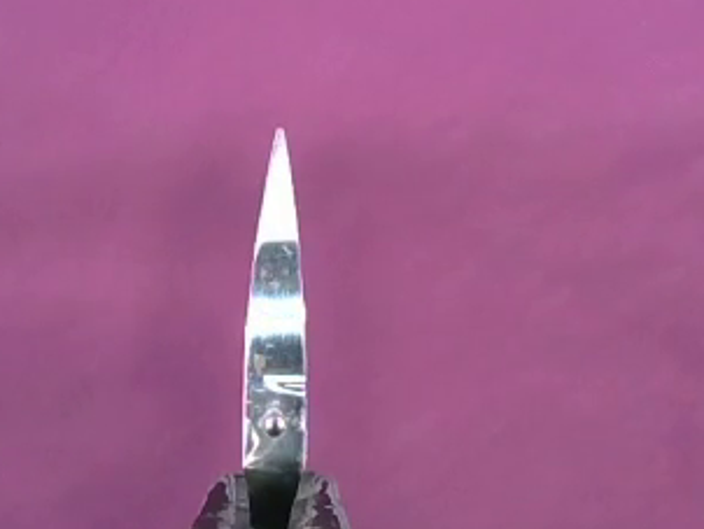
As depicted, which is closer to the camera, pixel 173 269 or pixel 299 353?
pixel 299 353

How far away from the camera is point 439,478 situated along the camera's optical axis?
0.634 feet

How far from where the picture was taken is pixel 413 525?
19.3 centimetres

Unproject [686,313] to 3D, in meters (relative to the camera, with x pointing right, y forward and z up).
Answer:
(0.073, 0.199, -0.011)

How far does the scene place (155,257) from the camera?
7.30 inches

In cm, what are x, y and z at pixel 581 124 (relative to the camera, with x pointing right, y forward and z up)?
(4.8, 19.5, 2.9)

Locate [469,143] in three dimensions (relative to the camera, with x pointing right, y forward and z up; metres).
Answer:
(0.024, 0.193, 0.025)

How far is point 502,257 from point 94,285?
85 millimetres

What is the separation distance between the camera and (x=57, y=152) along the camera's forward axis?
18.3 centimetres

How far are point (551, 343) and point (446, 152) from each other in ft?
0.153

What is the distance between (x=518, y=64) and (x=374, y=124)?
0.108 ft

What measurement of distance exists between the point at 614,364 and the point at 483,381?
1.15 inches

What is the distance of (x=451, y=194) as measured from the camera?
0.631 feet

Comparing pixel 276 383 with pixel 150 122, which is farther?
pixel 150 122

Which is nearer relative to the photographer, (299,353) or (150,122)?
(299,353)

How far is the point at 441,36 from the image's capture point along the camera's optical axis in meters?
0.192

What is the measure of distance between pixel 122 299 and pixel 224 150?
3.7 cm

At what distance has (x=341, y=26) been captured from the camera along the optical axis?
0.621 ft

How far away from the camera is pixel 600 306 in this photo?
19.7 centimetres

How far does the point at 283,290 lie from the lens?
0.469 feet

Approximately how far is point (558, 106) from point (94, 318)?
106 millimetres
